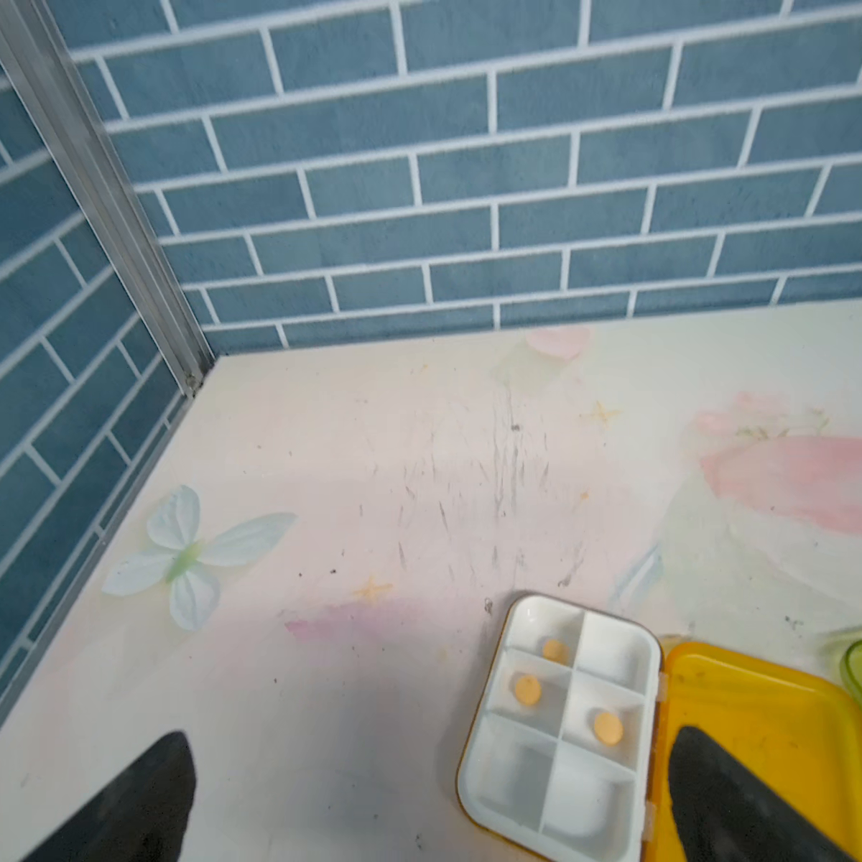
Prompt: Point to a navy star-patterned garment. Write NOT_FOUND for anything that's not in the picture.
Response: NOT_FOUND

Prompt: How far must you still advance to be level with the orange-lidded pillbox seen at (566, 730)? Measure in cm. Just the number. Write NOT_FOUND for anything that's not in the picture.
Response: 7.1

